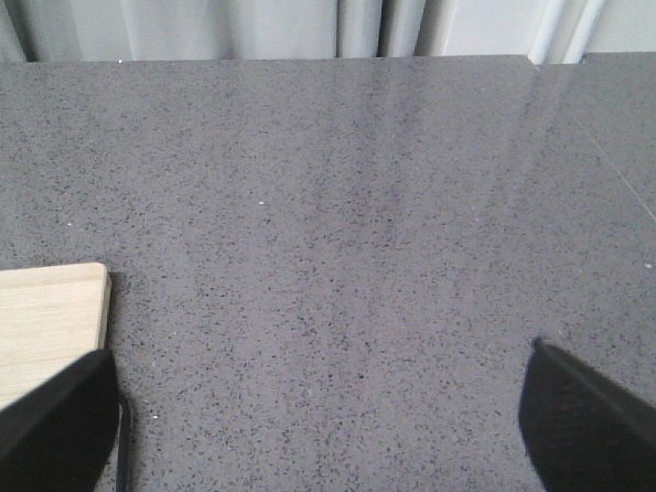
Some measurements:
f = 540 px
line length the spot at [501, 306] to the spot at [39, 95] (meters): 0.50
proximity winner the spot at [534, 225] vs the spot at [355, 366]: spot at [355, 366]
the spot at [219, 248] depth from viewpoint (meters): 0.43
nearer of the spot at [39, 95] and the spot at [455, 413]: spot at [455, 413]
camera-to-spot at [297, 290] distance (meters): 0.41
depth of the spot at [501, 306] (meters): 0.41
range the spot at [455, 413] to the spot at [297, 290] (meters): 0.14
